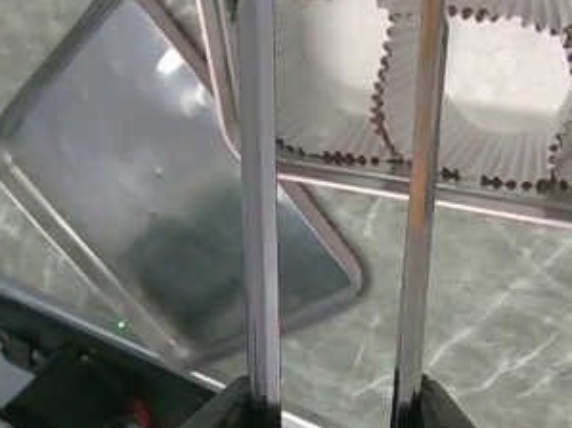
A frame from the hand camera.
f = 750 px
Query: What's the camera depth reading for pixel [73, 409]? Use mm.
Result: 508 mm.
Query: Quick one: pixel [408, 367] nearer the lens than pixel [331, 75]?
Result: Yes.
Query: Pixel [331, 75] to pixel [73, 409], how far? Use mm.
Result: 316 mm.
Query: Okay, pixel [242, 394] versus pixel [12, 69]: which one's closer to the camera?
Result: Pixel [242, 394].
Query: Give me the range from the camera to pixel [440, 268]. Use mm.
Result: 347 mm.
Query: Checking: how far is pixel [54, 388] from pixel [440, 268]? Use mm.
Result: 297 mm.
Query: what depth is pixel [54, 388] at
Use mm.
Result: 512 mm.
